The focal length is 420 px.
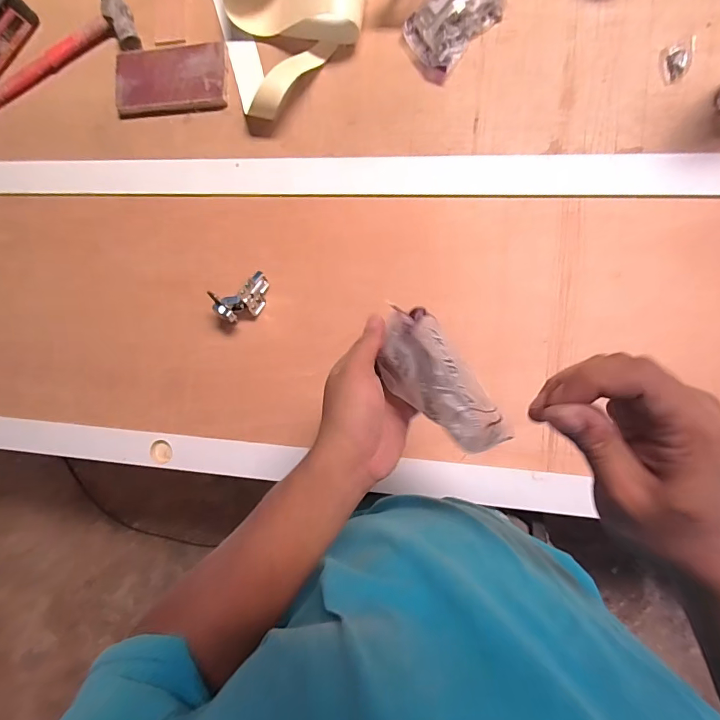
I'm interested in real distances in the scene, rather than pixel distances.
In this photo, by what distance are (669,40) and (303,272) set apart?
0.549m

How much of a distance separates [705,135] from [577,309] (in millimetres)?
267

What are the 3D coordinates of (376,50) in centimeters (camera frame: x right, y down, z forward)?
(2.3, -43.4, 59.5)

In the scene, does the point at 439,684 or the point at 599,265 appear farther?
the point at 599,265

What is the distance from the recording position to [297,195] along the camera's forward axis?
1.952 feet

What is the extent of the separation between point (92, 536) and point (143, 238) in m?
1.435

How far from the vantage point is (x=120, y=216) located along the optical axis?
622mm

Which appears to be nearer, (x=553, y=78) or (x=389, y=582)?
(x=389, y=582)

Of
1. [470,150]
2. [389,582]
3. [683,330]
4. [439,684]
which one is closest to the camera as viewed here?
[439,684]

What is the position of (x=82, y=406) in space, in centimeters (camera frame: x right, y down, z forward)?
(-43.8, 7.3, 67.0)

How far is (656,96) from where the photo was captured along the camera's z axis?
54.1 cm

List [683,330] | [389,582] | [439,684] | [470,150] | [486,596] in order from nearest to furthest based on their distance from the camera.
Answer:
[439,684] < [486,596] < [389,582] < [683,330] < [470,150]

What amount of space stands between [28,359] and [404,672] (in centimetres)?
74.5

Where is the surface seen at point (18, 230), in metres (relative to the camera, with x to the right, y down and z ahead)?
(-0.531, -0.201, 0.658)

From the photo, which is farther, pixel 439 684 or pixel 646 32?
pixel 646 32

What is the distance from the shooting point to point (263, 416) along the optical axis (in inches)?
23.10

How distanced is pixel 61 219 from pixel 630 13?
840mm

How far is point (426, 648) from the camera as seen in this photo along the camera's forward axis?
0.720 feet

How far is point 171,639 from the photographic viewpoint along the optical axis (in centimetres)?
29.2

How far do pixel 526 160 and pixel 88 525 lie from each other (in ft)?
5.953

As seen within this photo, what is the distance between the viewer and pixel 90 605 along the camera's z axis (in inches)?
61.64

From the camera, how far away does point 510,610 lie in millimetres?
251

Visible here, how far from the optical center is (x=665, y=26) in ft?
1.774
